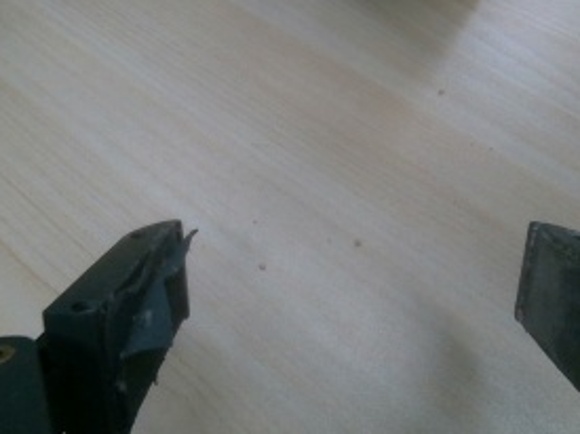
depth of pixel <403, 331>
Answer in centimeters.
Approximately 12.2cm
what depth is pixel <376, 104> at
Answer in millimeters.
Approximately 160mm
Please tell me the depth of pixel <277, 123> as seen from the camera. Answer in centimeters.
Approximately 15.5cm
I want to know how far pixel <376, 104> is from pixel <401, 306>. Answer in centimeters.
Approximately 7.3cm
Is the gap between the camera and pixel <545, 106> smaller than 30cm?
Yes
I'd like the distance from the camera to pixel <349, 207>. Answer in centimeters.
Approximately 14.0cm
